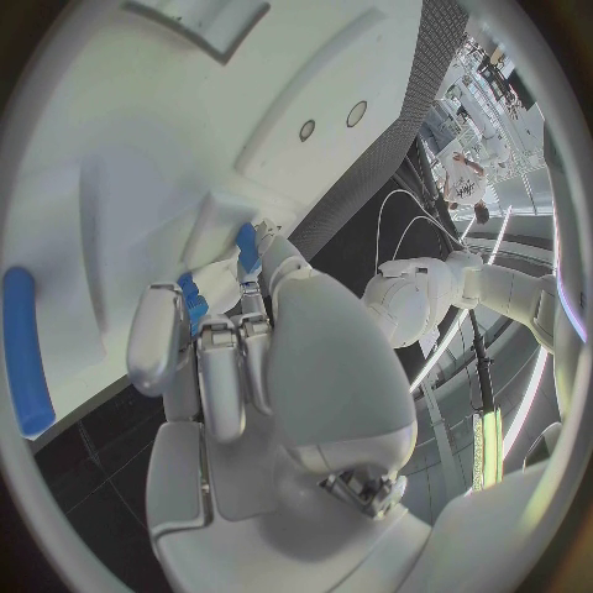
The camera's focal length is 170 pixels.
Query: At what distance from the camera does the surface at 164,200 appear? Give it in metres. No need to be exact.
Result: It's about 0.06 metres away.
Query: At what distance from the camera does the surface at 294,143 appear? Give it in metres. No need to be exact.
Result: It's about 0.09 metres away.
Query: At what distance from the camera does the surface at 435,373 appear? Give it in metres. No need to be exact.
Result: It's about 2.22 metres away.
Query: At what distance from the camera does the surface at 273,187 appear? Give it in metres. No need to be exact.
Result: It's about 0.11 metres away.
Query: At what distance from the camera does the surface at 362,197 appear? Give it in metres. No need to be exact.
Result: It's about 0.40 metres away.
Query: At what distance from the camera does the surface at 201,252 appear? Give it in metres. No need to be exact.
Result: It's about 0.11 metres away.
